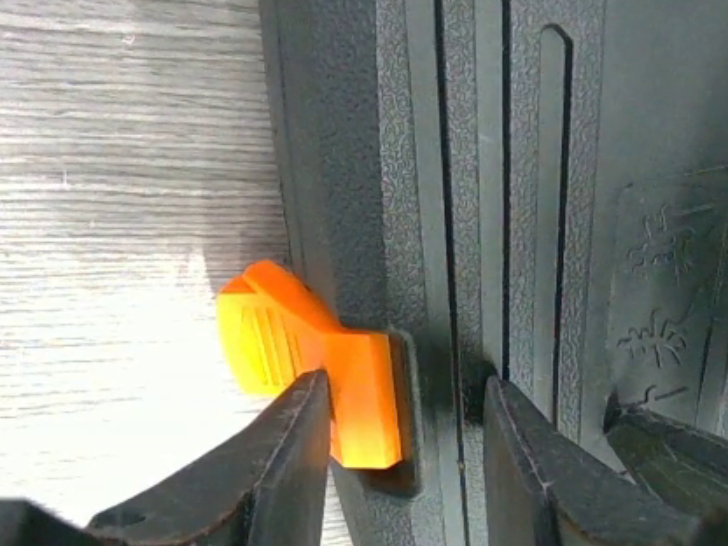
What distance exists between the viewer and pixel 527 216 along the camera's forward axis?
0.129 m

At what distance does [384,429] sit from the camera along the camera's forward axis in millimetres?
143

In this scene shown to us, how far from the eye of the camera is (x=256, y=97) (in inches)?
6.67

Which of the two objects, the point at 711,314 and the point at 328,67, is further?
the point at 711,314

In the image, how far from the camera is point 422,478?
0.148 meters

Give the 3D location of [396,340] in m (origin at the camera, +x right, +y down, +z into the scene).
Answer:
(0.006, 0.013, 0.134)

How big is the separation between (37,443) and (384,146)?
0.450 feet

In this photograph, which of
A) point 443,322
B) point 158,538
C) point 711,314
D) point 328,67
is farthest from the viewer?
point 711,314

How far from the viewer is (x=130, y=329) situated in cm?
18.5

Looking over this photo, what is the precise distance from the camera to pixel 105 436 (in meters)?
0.196

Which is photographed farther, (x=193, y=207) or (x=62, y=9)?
(x=193, y=207)

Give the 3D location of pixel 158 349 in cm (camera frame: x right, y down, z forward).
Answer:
(-5.6, 2.1, 19.0)

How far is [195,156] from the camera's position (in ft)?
0.561

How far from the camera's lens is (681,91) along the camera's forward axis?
130 mm

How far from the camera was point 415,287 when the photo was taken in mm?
129

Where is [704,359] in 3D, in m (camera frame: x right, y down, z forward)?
(0.083, 0.021, 0.161)

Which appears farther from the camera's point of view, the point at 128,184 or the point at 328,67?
the point at 128,184

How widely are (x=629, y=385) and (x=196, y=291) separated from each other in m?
0.113

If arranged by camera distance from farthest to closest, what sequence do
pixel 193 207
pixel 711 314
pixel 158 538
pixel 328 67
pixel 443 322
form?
pixel 193 207, pixel 711 314, pixel 443 322, pixel 328 67, pixel 158 538

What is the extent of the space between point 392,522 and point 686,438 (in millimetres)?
69

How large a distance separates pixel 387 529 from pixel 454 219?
7.8cm

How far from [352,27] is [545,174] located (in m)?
0.044

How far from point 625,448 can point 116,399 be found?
13.5 centimetres
